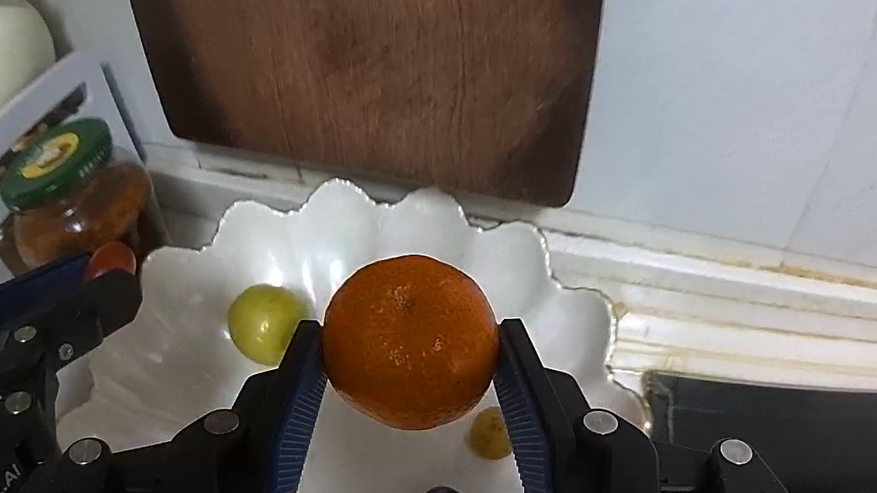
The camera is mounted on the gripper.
Prompt: If the green fruit located at (265, 321) and the orange located at (408, 340) traded places, would the green fruit located at (265, 321) end up to the left or right of the orange located at (408, 340)?
Response: Right

Prompt: Picture this frame reflected across its vertical center line. On which side of the small yellow fruit located at (488, 433), right or left, does the green fruit located at (265, 321) land?
Response: Right

Prompt: Which of the orange located at (408, 340) or the small yellow fruit located at (488, 433) would a wiper moving upward from the image's bottom border reach sooner?
Response: The small yellow fruit

Prompt: If pixel rows were numbered from the bottom of the photo upward, which of the small yellow fruit located at (488, 433) or the orange located at (408, 340) would sit on a higher-numbered row?
Response: The orange

Prompt: After exchanging the positions of the orange located at (408, 340) and the green fruit located at (265, 321), would the camera see the green fruit located at (265, 321) as the nearer of the two?
Response: Yes

